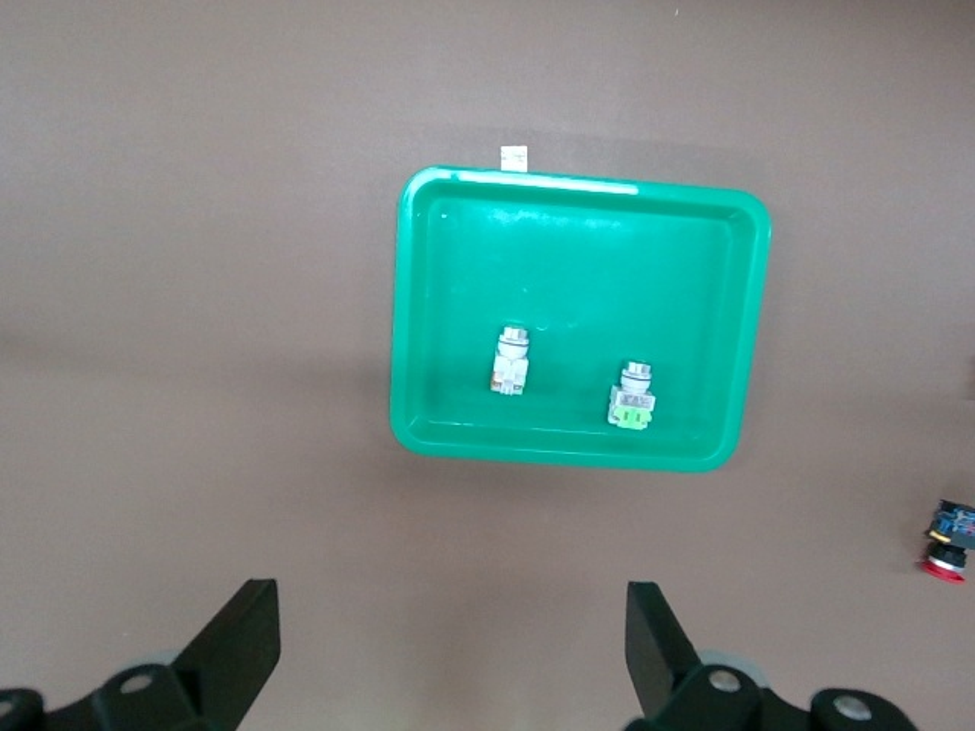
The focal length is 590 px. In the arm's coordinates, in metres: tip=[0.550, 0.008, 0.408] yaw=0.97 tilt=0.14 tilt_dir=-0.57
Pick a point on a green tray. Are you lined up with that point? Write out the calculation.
Green tray: at (617, 273)
Going straight down, the gripper lands at: (479, 341)
Offset right in the picture ≈ 0.132 m
Offset up in the picture ≈ 0.062 m
Picture right, in the arm's axes = (cos(yaw), sin(yaw)) = (cos(0.97), sin(0.97)) = (0.565, 0.825)
Picture up, in the arm's axes = (-sin(yaw), cos(yaw)) = (-0.825, 0.565)
Move = offset right × picture right + offset up × picture up = 0.132 × (0.565, 0.825) + 0.062 × (-0.825, 0.565) = (0.023, 0.144) m
New position = tip + move = (0.550, 0.008) + (0.023, 0.144) = (0.573, 0.152) m
Length of the move = √(0.023² + 0.144²) = 0.146 m
Lined up (within 0.02 m)? 0.146 ≥ 0.02, so no
